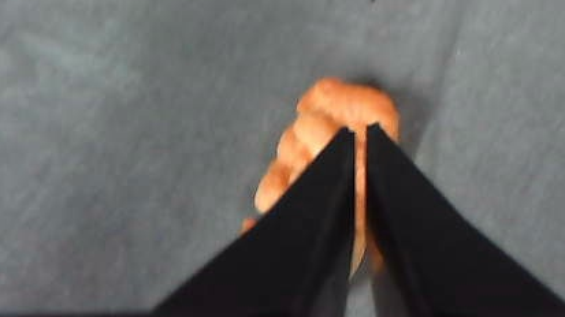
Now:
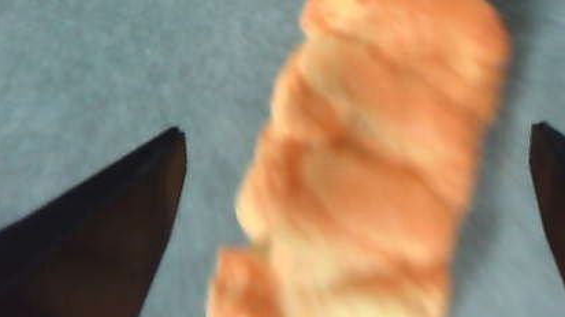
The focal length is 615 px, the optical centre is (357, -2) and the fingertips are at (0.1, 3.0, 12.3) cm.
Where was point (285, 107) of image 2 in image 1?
[283, 149]
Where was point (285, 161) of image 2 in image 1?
[280, 173]
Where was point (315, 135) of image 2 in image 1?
[295, 162]
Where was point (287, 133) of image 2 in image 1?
[283, 161]
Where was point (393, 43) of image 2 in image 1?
[338, 116]
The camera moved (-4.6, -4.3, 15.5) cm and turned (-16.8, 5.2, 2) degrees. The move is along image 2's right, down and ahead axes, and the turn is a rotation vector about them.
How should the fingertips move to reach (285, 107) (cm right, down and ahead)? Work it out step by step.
Same point in image 1: (283, 149)
Lens distortion: small
With the camera's turn undone = (283, 149) rotated by (16.8, -5.2, -2) degrees = (230, -30)
Shift in y = -30 - 107 = -137 px
Pixels from centre = -30 - (-2) = -28 px
Depth = (focal length × move down - pixels from centre × move ahead) / shift = (615 × (-4.3) - (-28) × 15.5) / (-137) = (-2644.5 - (-434)) / (-137) = -2210.5 / (-137) = 16.1 cm
Right of the camera = (x - centre x) × depth / focal length = (285 - 357) × 16.1 / 615 = -1.9 cm
Down from the camera = (y - centre y) × depth / focal length = (107 - (-2)) × 16.1 / 615 = 2.9 cm
From the fingertips = (right, down, depth) - fingertips = (-1.9, 2.9, 16.1) - (0.1, 3.0, 12.3) = (-2.0, -0.1, 3.8) cm
If I closed now, would that point be between the fingertips? no
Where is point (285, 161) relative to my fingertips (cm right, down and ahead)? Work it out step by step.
Same point in image 1: (280, 173)
Lens distortion: small
With the camera's turn undone = (280, 173) rotated by (16.8, -5.2, -2) degrees = (229, -7)
Shift in y = -7 - 161 = -168 px
Pixels from centre = -7 - (-2) = -5 px
Depth = (focal length × move down - pixels from centre × move ahead) / shift = (615 × (-4.3) - (-5) × 15.5) / (-168) = (-2644.5 - (-77.5)) / (-168) = -2567 / (-168) = 15.3 cm
Right of the camera = (x - centre x) × depth / focal length = (285 - 357) × 15.3 / 615 = -1.8 cm
Down from the camera = (y - centre y) × depth / focal length = (161 - (-2)) × 15.3 / 615 = 4.1 cm
From the fingertips = (right, down, depth) - fingertips = (-1.8, 4.1, 15.3) - (0.1, 3.0, 12.3) = (-1.9, 1.1, 3.0) cm
If I closed now, would that point be between the fingertips? no
